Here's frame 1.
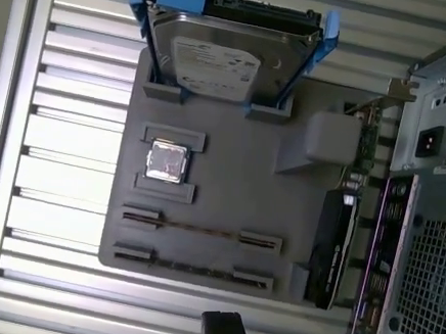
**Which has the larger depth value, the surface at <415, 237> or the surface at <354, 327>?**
The surface at <354, 327>

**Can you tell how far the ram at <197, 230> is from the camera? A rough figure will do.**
37 centimeters

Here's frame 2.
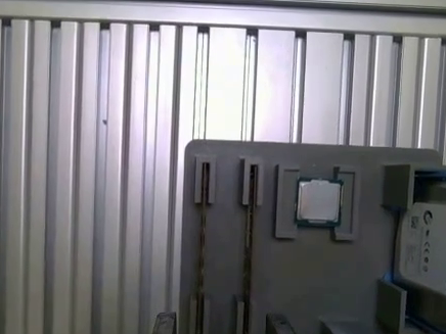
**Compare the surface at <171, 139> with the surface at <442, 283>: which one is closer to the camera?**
The surface at <442, 283>

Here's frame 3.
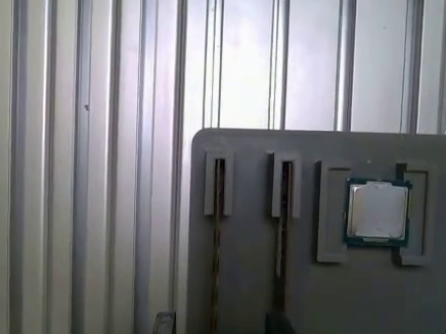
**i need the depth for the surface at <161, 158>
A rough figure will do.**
25 centimeters

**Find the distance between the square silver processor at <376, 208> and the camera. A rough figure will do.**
23 centimeters

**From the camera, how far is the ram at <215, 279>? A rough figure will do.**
23 centimeters

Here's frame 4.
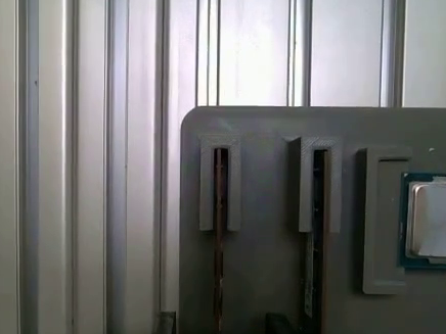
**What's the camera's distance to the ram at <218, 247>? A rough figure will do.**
16 centimeters

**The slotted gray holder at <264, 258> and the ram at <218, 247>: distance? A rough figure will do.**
2 centimeters

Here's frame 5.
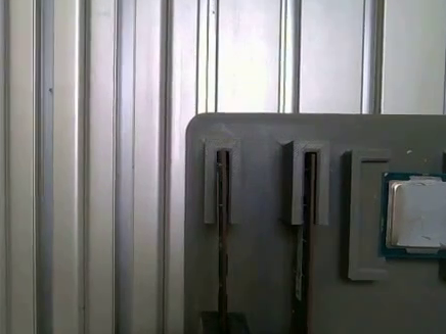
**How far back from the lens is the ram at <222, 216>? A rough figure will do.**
18 centimeters

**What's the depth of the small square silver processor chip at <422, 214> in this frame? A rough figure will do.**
18 centimeters

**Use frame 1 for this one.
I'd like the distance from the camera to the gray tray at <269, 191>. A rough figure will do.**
37 centimeters

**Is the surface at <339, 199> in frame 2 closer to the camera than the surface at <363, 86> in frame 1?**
Yes

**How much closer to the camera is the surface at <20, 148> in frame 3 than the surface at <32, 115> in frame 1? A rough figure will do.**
13 centimeters

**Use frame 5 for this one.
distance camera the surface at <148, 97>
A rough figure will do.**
19 centimeters

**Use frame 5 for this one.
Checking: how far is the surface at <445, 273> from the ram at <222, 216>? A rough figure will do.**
11 centimeters

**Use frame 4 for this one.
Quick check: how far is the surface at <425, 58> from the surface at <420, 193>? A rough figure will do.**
6 centimeters

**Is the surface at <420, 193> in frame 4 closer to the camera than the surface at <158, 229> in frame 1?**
Yes

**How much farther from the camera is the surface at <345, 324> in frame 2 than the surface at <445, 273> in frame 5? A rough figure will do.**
13 centimeters

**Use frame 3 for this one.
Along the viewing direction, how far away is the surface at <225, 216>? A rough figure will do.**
24 centimeters

